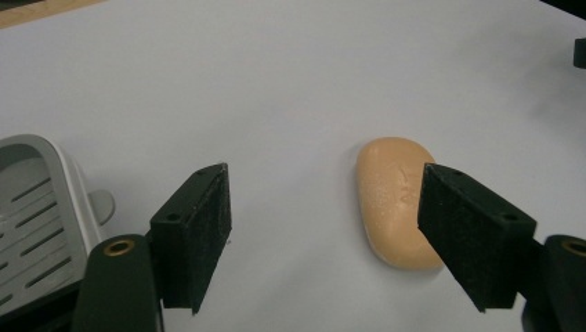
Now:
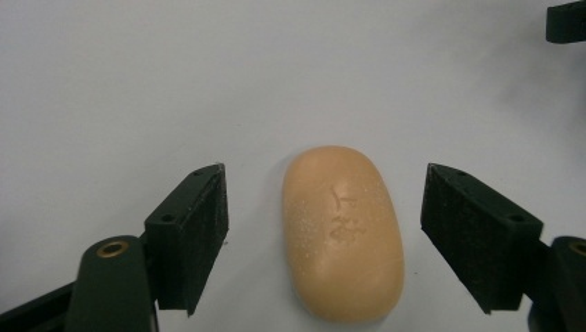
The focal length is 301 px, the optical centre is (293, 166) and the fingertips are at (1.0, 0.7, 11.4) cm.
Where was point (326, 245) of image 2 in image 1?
[398, 207]
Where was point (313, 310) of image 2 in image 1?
[386, 256]
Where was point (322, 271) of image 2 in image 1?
[395, 225]
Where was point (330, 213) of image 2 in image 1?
[399, 183]
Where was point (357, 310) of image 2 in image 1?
[421, 257]
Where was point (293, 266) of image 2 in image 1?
[370, 222]
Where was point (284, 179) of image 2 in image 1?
[357, 159]
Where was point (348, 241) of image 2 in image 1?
[414, 205]
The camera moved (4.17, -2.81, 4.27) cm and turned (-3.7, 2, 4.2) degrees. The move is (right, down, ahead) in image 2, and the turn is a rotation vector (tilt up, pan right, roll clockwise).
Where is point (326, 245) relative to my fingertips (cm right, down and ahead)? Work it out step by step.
Match in image 1: (398, 207)
Lens distortion: small
Without the rotation = (398, 207) rotated by (3.7, -2, -4.2) degrees = (388, 180)
Parallax in y = 180 - 245 = -65 px
Pixels from centre = 180 - 166 = 14 px
Depth = (focal length * move down - pixels from centre * move ahead) / parallax = (301 * (-2.81) - 14 * 4.27) / (-65) = (-845.81 - 59.78) / (-65) = -905.59 / (-65) = 13.9 cm
Right of the camera = (x - centre x) * depth / focal length = (326 - 293) * 13.9 / 301 = 1.5 cm
Down from the camera = (y - centre y) * depth / focal length = (245 - 166) * 13.9 / 301 = 3.6 cm
From the fingertips = (right, down, depth) - fingertips = (1.5, 3.6, 13.9) - (1.0, 0.7, 11.4) = (0.5, 2.9, 2.5) cm
Between the fingers? no
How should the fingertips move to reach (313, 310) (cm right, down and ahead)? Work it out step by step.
Match in image 1: (386, 256)
Lens distortion: small
Without the rotation = (386, 256) rotated by (3.7, -2, -4.2) degrees = (379, 228)
Parallax in y = 228 - 310 = -82 px
Pixels from centre = 228 - 166 = 62 px
Depth = (focal length * move down - pixels from centre * move ahead) / parallax = (301 * (-2.81) - 62 * 4.27) / (-82) = (-845.81 - 264.74) / (-82) = -1110.55 / (-82) = 13.5 cm
Right of the camera = (x - centre x) * depth / focal length = (313 - 293) * 13.5 / 301 = 0.9 cm
Down from the camera = (y - centre y) * depth / focal length = (310 - 166) * 13.5 / 301 = 6.5 cm
From the fingertips = (right, down, depth) - fingertips = (0.9, 6.5, 13.5) - (1.0, 0.7, 11.4) = (-0.1, 5.8, 2.1) cm
Between the fingers? no
